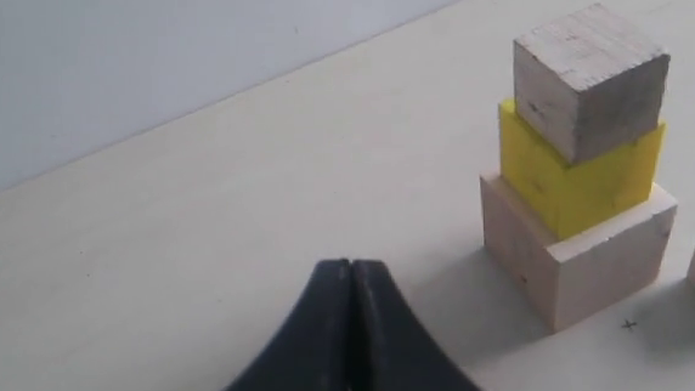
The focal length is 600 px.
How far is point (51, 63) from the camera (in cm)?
52.8
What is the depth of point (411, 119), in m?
0.549
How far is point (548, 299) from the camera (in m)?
0.365
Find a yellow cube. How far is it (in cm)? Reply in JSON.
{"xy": [572, 197], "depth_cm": 31.5}
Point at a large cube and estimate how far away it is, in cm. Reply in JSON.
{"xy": [575, 276], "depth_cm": 34.6}
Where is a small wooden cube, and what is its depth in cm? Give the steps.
Location: (591, 74)
Edges: (519, 112), (663, 51)
Size in the image = sqrt((663 - 519)^2 + (112 - 51)^2) = 156 px
Physical size ≈ 7.5 cm
Distance from the camera = focal length * physical size / size in the image = 600 * 7.5 / 156 = 28.8 cm
